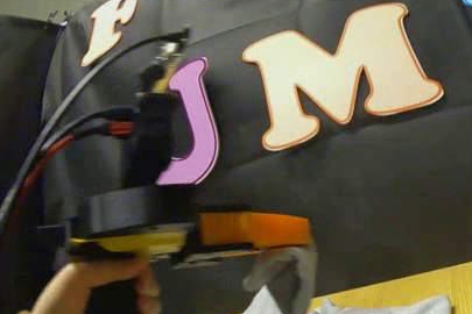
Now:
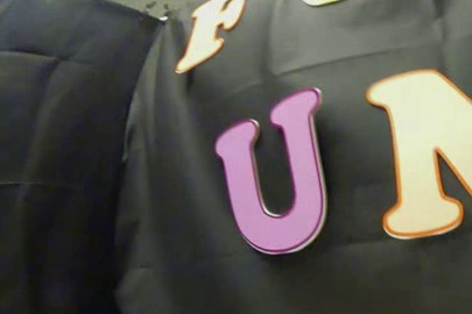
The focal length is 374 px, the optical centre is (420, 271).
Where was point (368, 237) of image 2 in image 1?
[253, 157]
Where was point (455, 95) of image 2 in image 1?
[307, 45]
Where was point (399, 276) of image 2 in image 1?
[278, 180]
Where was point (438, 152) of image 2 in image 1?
[298, 87]
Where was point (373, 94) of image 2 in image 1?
[247, 55]
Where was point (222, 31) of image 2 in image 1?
[119, 26]
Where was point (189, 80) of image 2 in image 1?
[93, 70]
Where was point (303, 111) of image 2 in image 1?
[194, 75]
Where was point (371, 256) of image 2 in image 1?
[256, 170]
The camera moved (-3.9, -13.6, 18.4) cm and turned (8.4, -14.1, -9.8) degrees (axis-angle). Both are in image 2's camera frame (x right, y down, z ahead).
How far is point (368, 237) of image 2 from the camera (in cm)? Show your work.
Same point in image 1: (253, 157)
Lens distortion: too large to triangulate
Estimated depth ≈ 58.2 cm
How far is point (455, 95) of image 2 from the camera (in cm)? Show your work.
Same point in image 1: (307, 45)
Lens distortion: too large to triangulate
Estimated depth ≈ 51.5 cm
